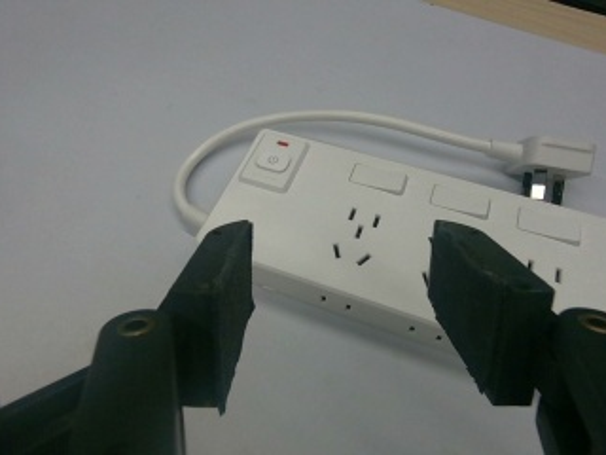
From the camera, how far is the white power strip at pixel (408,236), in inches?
8.0 in.

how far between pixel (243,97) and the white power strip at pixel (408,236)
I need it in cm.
16.6 cm.

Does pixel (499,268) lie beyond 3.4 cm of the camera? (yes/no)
Yes.

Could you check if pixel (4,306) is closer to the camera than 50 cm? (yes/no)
Yes.

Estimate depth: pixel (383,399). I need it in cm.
18.7 cm.

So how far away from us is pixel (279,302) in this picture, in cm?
21.3 cm.

